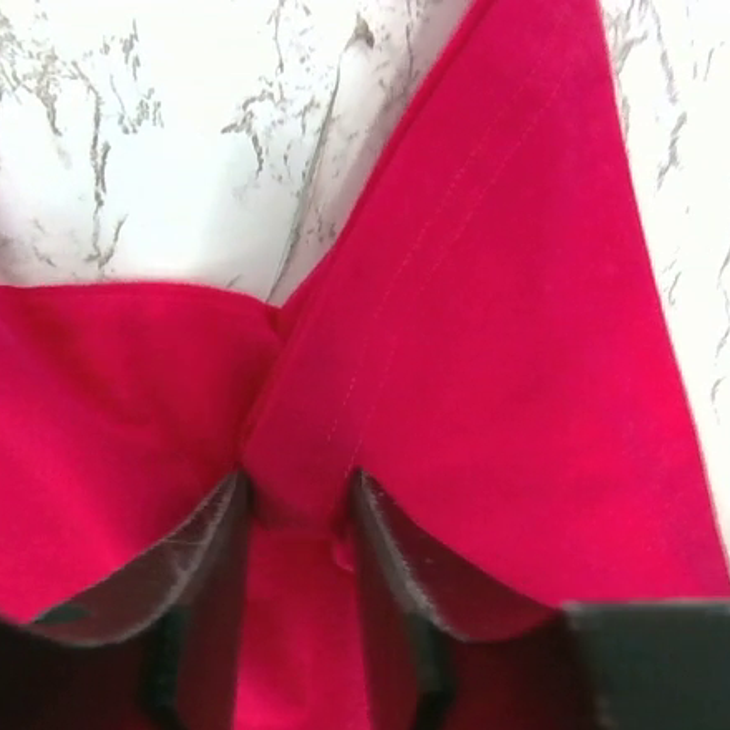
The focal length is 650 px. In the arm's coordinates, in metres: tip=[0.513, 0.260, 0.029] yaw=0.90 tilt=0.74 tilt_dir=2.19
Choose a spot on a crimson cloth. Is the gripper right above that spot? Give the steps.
Crimson cloth: at (311, 415)
Going straight down, the gripper lands at: (296, 487)
Gap right in the picture: about 0.003 m
Gap up in the picture: about 0.017 m
Picture right, in the arm's axes = (cos(yaw), sin(yaw)) = (cos(0.90), sin(0.90)) = (0.622, 0.783)
Picture up, in the arm's axes = (-sin(yaw), cos(yaw)) = (-0.783, 0.622)
Move = gap right * picture right + gap up * picture up = 0.003 * (0.622, 0.783) + 0.017 * (-0.783, 0.622) = (-0.011, 0.013) m
Target = tip + move = (0.513, 0.260) + (-0.011, 0.013) = (0.502, 0.273) m
Length of the move = sqrt((-0.011)^2 + 0.013^2) = 0.017 m
Lined up (within 0.02 m)? 0.017 < 0.02, so yes
